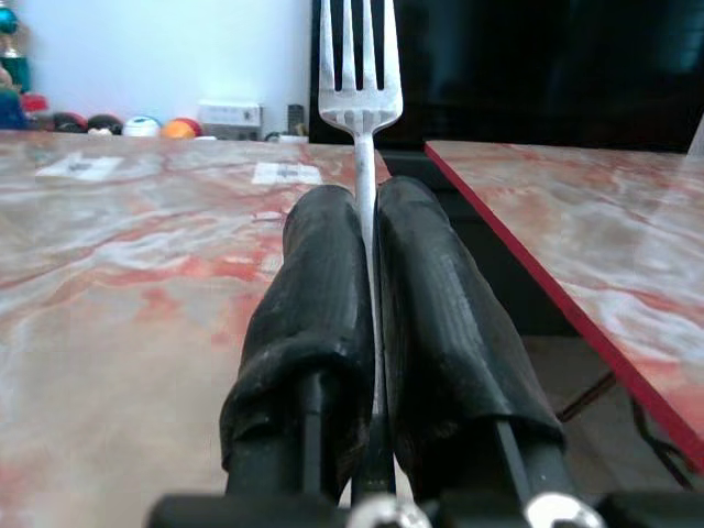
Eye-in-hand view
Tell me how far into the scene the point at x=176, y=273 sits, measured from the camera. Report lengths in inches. ~16.5 in
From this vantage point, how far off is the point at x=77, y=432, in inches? ~9.8 in
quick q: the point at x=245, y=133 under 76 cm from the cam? no
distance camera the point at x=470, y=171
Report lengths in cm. ~80.5 cm
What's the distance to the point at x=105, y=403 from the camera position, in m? ~0.269 m
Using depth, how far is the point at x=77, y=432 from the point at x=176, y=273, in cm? ~19.1 cm
